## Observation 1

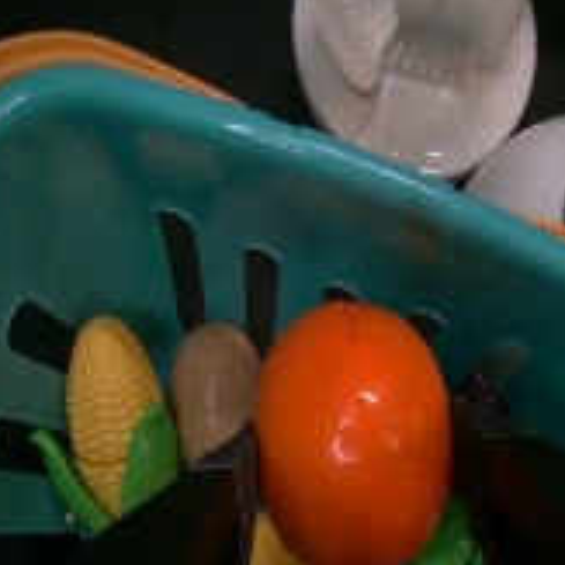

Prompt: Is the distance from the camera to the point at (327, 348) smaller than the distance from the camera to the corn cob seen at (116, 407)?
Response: Yes.

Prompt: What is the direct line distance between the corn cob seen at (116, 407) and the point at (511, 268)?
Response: 14.3 centimeters.

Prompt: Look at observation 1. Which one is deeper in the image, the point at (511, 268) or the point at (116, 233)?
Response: The point at (116, 233).

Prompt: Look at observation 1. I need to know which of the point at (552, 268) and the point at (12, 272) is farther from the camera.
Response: The point at (12, 272).

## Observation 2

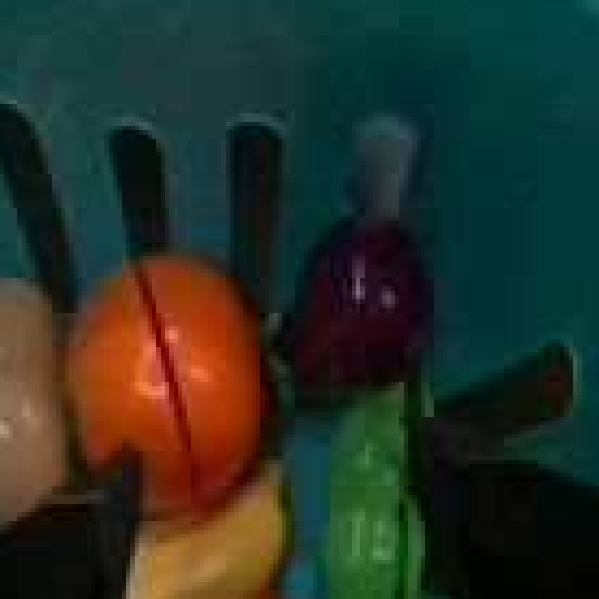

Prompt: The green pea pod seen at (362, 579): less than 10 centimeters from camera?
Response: No.

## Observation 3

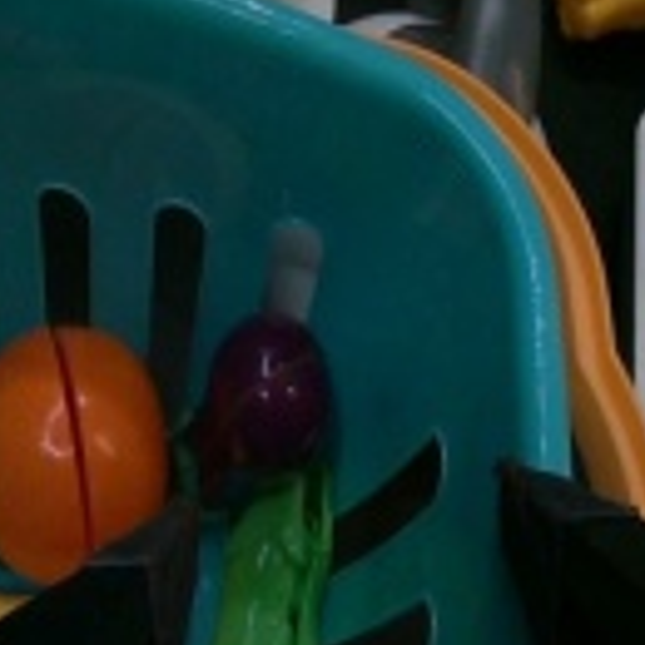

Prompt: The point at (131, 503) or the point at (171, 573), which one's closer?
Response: The point at (171, 573).

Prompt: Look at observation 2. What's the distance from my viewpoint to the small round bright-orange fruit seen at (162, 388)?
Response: 17.3 centimeters.

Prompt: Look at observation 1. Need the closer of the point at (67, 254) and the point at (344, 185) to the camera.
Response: The point at (344, 185).

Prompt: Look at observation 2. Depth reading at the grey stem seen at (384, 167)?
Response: 17.4 centimeters.

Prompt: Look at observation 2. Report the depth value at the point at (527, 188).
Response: 15.6 centimeters.

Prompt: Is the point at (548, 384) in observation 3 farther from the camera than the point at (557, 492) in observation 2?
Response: Yes.

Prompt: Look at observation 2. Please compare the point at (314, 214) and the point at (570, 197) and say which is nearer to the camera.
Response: The point at (570, 197).

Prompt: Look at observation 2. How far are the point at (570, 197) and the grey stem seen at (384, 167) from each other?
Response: 4.5 centimeters.

